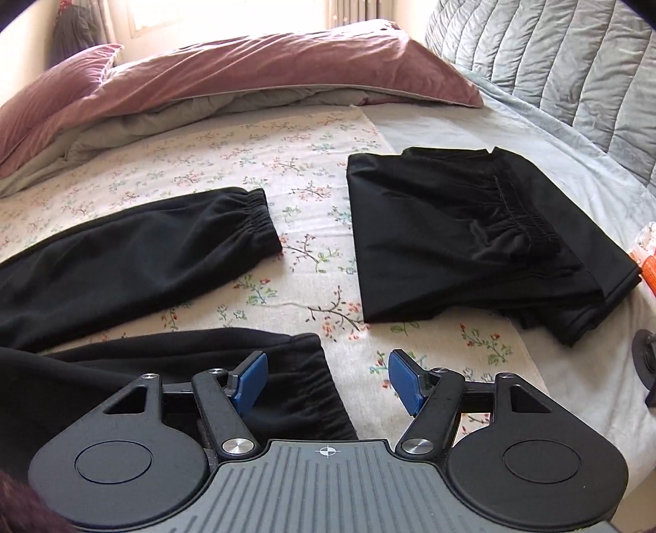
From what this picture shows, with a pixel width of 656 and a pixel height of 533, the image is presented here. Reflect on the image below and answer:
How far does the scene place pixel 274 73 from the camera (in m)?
0.589

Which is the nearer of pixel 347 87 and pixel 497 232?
pixel 497 232

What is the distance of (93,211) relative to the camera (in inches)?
15.52

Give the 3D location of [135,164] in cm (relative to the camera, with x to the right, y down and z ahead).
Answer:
(-39.6, -24.4, 50.0)

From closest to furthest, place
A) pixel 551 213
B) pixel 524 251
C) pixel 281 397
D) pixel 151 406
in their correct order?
pixel 151 406
pixel 281 397
pixel 524 251
pixel 551 213

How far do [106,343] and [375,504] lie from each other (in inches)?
10.68

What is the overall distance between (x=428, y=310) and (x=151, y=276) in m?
0.271

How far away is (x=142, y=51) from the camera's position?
156.3 cm

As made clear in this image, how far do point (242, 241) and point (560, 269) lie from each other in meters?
0.325

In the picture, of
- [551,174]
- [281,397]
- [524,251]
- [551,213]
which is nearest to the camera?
[281,397]

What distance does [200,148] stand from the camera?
0.528 m

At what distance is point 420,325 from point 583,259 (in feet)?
0.780

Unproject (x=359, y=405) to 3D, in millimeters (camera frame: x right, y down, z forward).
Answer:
(21, 86, 205)

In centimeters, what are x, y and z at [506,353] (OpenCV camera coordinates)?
(15.1, 5.9, 22.6)

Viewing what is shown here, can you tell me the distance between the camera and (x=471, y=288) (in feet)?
0.774

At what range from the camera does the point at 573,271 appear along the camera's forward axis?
0.248m

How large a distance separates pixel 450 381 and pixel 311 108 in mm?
732

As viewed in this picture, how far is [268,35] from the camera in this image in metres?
0.633

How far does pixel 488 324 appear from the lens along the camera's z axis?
0.811 ft

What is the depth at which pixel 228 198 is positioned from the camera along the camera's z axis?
13.53 inches

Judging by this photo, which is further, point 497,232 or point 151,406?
point 497,232

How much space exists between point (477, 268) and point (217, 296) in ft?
0.766
